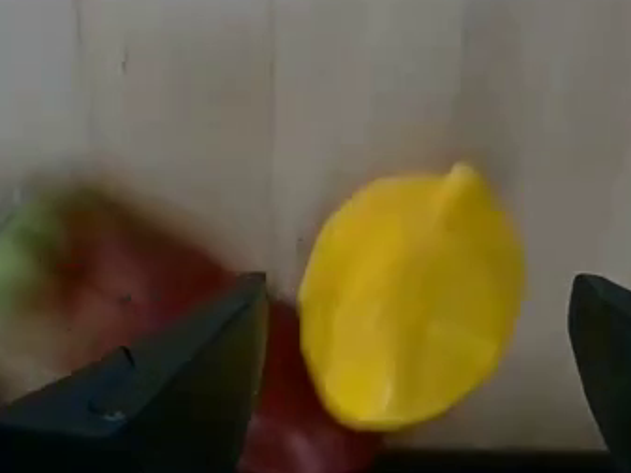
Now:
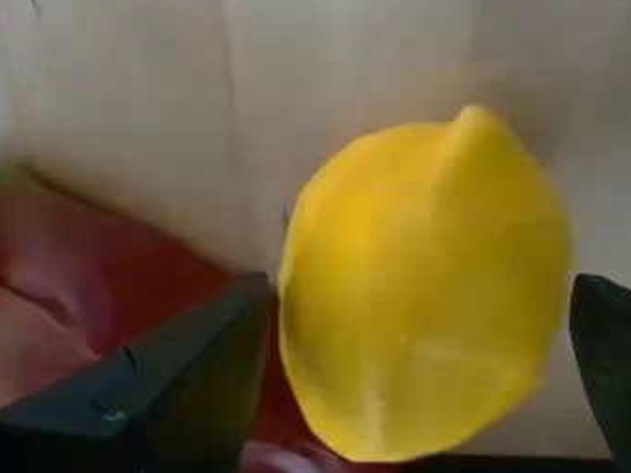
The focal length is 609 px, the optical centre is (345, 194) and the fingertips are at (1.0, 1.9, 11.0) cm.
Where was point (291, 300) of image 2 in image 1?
[312, 304]
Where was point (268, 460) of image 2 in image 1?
[275, 438]
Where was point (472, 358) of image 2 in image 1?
[462, 338]
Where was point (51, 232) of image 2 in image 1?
[127, 246]
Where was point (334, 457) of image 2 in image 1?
[335, 431]
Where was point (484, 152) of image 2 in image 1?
[469, 199]
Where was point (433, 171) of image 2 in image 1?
[433, 212]
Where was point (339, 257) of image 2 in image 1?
[360, 274]
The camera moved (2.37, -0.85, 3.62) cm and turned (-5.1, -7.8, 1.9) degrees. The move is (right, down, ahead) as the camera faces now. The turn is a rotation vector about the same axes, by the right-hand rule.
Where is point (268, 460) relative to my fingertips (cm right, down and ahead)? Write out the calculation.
In image 1: (275, 438)
Lens distortion: small
With the camera's turn undone = (275, 438) rotated by (5.1, 7.8, -1.9) degrees = (366, 377)
Parallax in x = 366 − 268 = 98 px
Pixels from centre = 366 − 345 = 21 px
Depth = (focal length × move right − pixels from centre × move ahead) ÷ parallax = (609 × 2.37 − 21 × 3.62) ÷ 98 = (1443.33 − 76.02) ÷ 98 = 1367.31 ÷ 98 = 14.0 cm
Right of the camera = (x − centre x) × depth ÷ focal length = (268 − 345) × 14.0 ÷ 609 = -1.8 cm
Down from the camera = (y − centre y) × depth ÷ focal length = (460 − 194) × 14.0 ÷ 609 = 6.1 cm
Offset = (right, down, depth) − fingertips = (-1.8, 6.1, 14.0) − (1.0, 1.9, 11.0) = (-2.8, 4.2, 3.0) cm
Between the fingers? no
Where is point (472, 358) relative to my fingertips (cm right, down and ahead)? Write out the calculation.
In image 1: (462, 338)
Lens distortion: small
With the camera's turn undone = (462, 338) rotated by (5.1, 7.8, -1.9) degrees = (552, 281)
Parallax in x = 552 − 472 = 80 px
Pixels from centre = 552 − 345 = 207 px
Depth = (focal length × move right − pixels from centre × move ahead) ÷ parallax = (609 × 2.37 − 207 × 3.62) ÷ 80 = (1443.33 − 749.34) ÷ 80 = 693.99 ÷ 80 = 8.7 cm
Right of the camera = (x − centre x) × depth ÷ focal length = (472 − 345) × 8.7 ÷ 609 = 1.8 cm
Down from the camera = (y − centre y) × depth ÷ focal length = (358 − 194) × 8.7 ÷ 609 = 2.3 cm
Offset = (right, down, depth) − fingertips = (1.8, 2.3, 8.7) − (1.0, 1.9, 11.0) = (0.8, 0.4, -2.3) cm
Between the fingers? yes
